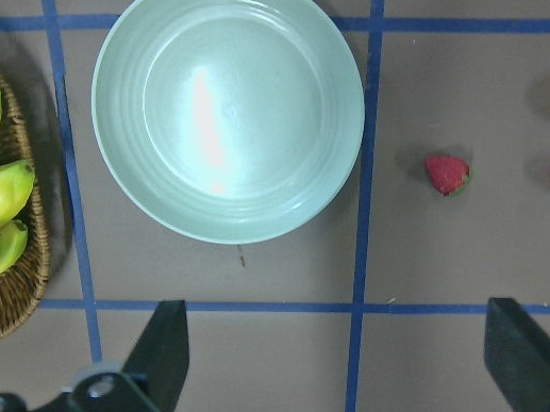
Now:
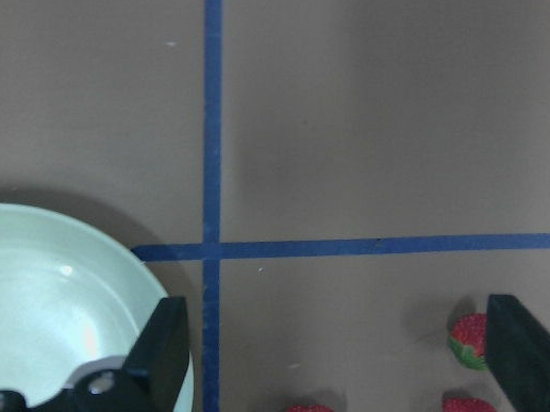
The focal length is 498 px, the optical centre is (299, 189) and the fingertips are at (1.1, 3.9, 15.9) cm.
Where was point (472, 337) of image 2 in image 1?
out of view
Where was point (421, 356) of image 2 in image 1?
[539, 123]
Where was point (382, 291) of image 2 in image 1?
[512, 66]
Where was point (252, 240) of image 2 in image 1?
[409, 15]
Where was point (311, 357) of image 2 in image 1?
[448, 119]
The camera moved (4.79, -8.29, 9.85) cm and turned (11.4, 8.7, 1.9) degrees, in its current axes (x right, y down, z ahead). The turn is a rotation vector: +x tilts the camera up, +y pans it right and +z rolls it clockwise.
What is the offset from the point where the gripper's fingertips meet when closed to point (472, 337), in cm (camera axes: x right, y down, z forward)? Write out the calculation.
Match in image 1: out of view, so can't triangulate
Depth ≈ 29.5 cm
Right of the camera = (x - centre x) · depth / focal length = (472 - 299) · 29.5 / 498 = 10.2 cm
Down from the camera = (y - centre y) · depth / focal length = (337 - 189) · 29.5 / 498 = 8.8 cm
From the fingertips = (right, down, depth) - fingertips = (10.2, 8.8, 29.5) - (1.1, 3.9, 15.9) = (9.1, 4.9, 13.6) cm
Would closing now pinch that exact spot? no
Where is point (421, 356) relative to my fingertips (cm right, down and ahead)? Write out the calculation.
Match in image 1: (539, 123)
Lens distortion: small
With the camera's turn undone = (539, 123) rotated by (-11.4, -8.7, -1.9) degrees = (449, 217)
Shift in y = 217 - 356 = -139 px
Pixels from centre = 217 - 189 = 28 px
Depth = (focal length · move down - pixels from centre · move ahead) / shift = (498 · (-8.29) - 28 · 9.85) / (-139) = (-4128.42 - 275.8) / (-139) = -4404.22 / (-139) = 31.7 cm
Right of the camera = (x - centre x) · depth / focal length = (421 - 299) · 31.7 / 498 = 7.8 cm
Down from the camera = (y - centre y) · depth / focal length = (356 - 189) · 31.7 / 498 = 10.6 cm
From the fingertips = (right, down, depth) - fingertips = (7.8, 10.6, 31.7) - (1.1, 3.9, 15.9) = (6.7, 6.7, 15.8) cm
Would closing now pinch that exact spot? no
